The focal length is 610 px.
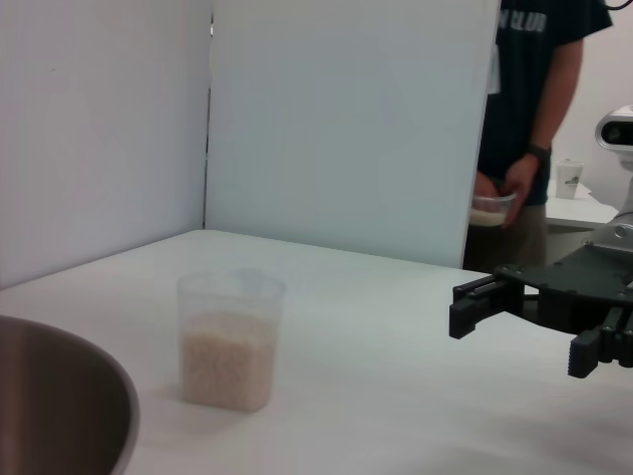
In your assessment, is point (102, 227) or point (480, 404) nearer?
point (480, 404)

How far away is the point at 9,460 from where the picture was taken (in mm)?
293

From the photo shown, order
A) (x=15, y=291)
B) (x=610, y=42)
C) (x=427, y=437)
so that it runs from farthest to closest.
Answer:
(x=610, y=42) → (x=15, y=291) → (x=427, y=437)

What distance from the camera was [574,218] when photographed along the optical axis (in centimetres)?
158.6

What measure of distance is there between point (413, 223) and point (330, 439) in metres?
0.47

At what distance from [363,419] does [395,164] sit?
1.489 feet

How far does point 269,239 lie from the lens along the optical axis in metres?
0.85

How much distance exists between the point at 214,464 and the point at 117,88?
1.538ft

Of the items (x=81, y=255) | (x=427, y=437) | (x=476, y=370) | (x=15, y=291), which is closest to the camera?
(x=427, y=437)

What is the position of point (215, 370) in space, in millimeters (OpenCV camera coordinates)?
(-62, 81, 375)

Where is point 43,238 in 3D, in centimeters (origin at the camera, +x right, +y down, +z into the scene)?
(-26.6, 0.1, 59.8)

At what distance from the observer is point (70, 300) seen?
552mm

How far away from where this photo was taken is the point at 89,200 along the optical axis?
25.65 inches

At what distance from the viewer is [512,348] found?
526mm

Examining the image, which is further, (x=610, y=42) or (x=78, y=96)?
(x=610, y=42)

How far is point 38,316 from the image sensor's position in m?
0.51

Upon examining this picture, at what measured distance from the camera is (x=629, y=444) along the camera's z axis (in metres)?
0.39

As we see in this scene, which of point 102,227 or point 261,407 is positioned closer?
point 261,407

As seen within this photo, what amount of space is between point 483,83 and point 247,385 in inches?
20.07

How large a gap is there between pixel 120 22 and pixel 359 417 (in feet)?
1.61

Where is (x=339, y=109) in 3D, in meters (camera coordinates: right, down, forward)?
(0.030, -0.166, 0.795)

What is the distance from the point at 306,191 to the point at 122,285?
308 millimetres

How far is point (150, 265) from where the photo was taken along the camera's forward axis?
682 mm
